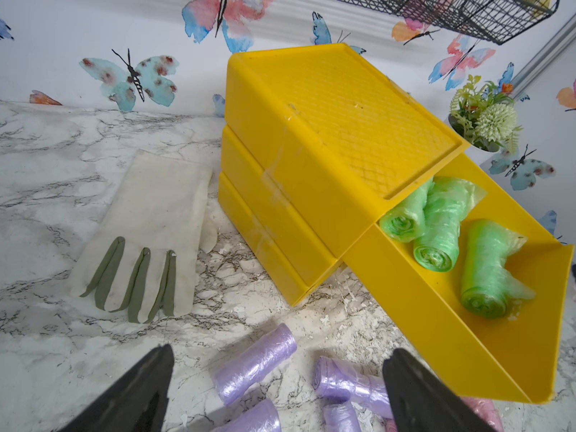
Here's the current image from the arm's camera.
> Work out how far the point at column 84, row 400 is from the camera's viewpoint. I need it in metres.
around 0.236 metres
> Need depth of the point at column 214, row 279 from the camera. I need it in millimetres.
around 339 millimetres
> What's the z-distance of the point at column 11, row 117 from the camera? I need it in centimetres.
around 38.5 centimetres
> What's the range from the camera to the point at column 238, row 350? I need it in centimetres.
around 30.1 centimetres
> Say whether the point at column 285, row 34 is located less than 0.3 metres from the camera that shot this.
nope
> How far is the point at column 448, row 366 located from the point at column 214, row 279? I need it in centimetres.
around 27.4 centimetres
